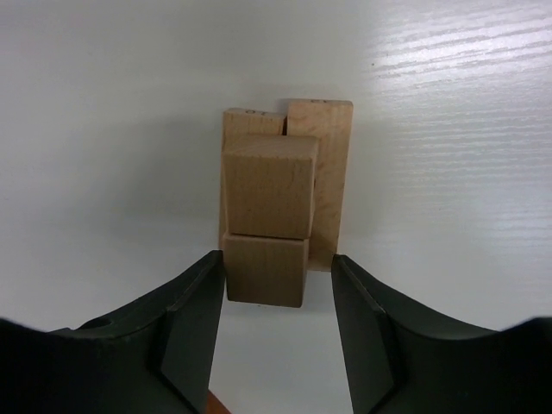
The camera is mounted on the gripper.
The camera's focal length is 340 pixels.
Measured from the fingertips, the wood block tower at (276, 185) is 4.5 centimeters away.
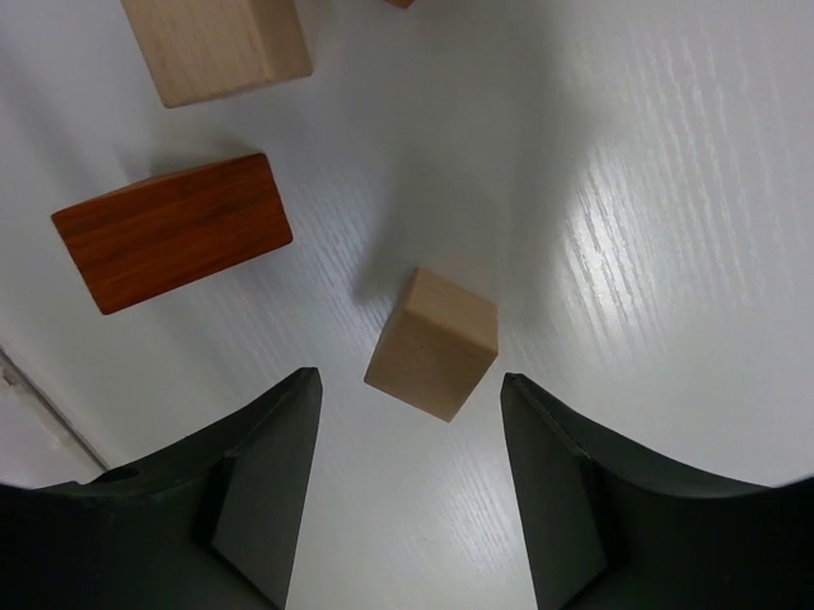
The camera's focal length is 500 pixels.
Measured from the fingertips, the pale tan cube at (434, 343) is 1.7 centimeters away.
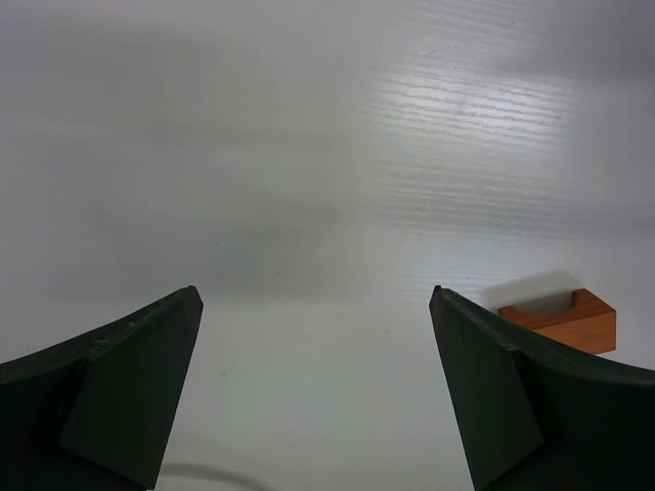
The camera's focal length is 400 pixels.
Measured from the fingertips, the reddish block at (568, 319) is 17.3 centimeters away.
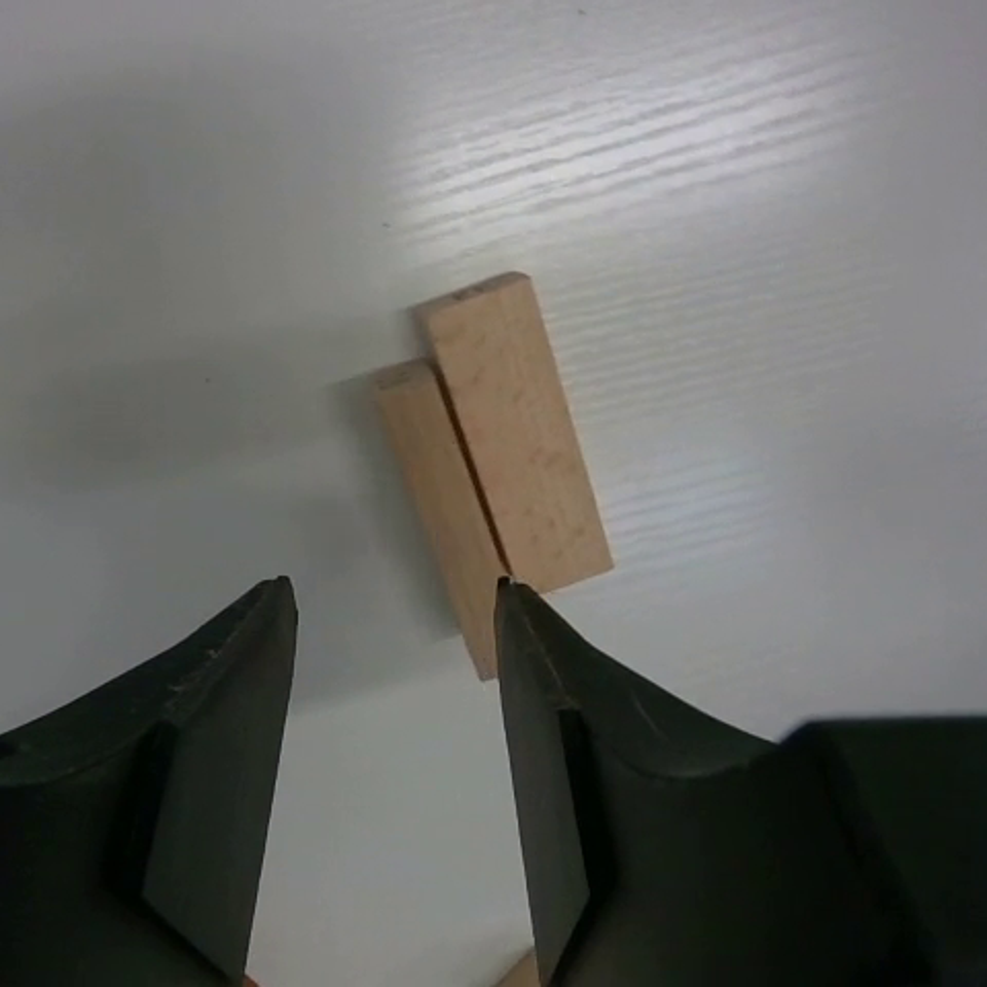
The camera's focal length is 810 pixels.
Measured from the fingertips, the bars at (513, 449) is 5.4 centimeters away.
